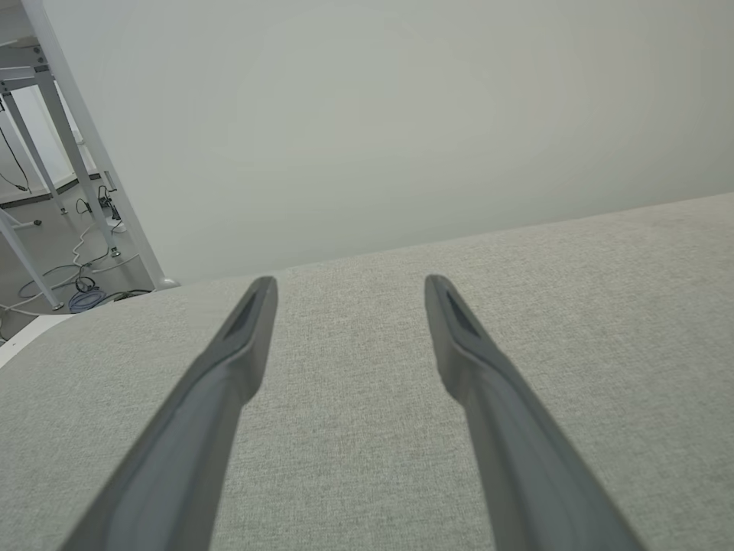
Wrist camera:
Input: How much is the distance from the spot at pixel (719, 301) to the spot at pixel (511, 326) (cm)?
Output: ~14.6 cm.
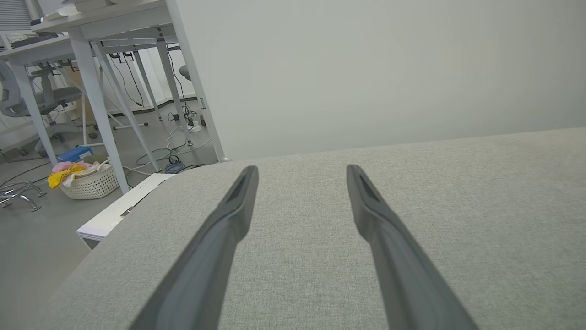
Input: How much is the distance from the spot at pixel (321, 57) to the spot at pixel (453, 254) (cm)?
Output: ~53.1 cm.
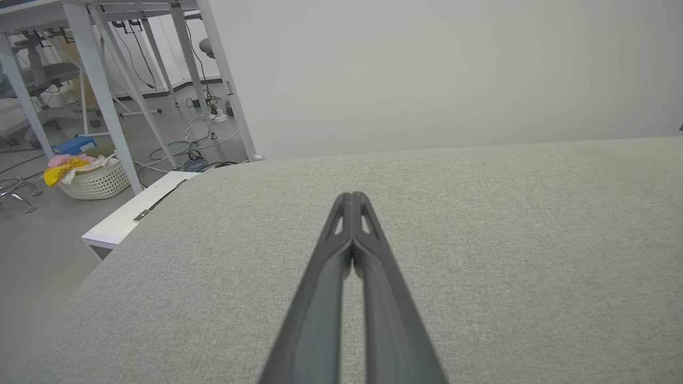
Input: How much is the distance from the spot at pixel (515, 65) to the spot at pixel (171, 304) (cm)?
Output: ~74.7 cm.
